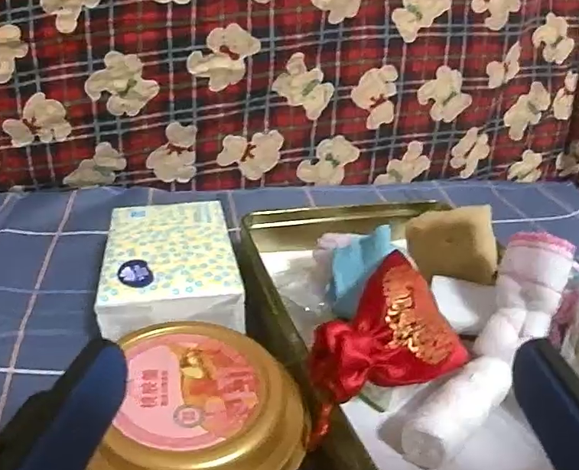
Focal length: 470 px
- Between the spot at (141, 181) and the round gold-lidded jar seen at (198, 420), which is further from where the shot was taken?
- I'd go with the spot at (141, 181).
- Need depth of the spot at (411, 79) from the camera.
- Depth: 53.4 cm.
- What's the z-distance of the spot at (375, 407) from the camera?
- The spot at (375, 407) sits about 25.9 cm away.
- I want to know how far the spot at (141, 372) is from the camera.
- It's roughly 21.3 cm from the lens.
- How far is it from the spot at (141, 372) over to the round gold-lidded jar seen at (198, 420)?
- Close to 4.1 cm.
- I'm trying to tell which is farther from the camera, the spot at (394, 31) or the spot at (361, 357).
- Probably the spot at (394, 31).
